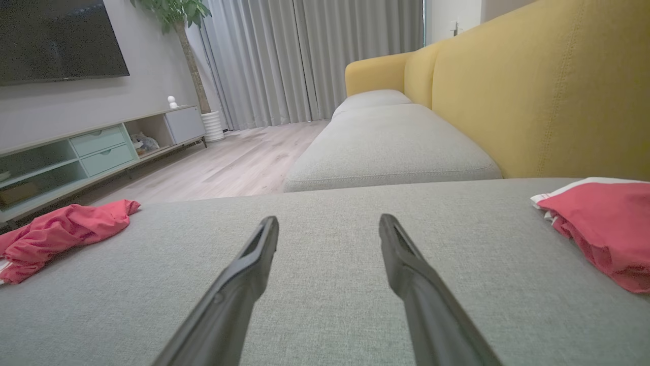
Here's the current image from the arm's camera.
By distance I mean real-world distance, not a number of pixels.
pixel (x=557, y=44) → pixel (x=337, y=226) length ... 0.535 m
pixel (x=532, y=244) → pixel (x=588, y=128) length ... 0.386 m
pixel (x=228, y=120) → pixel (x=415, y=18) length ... 2.896 m
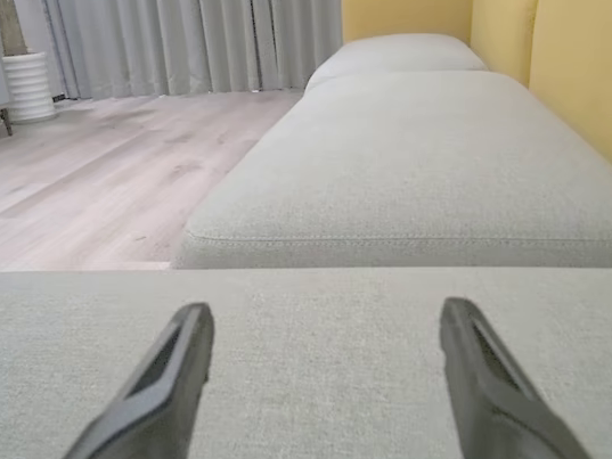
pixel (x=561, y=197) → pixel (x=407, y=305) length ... 0.340 m
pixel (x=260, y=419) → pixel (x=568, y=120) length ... 1.010 m
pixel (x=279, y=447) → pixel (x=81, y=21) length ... 4.031 m
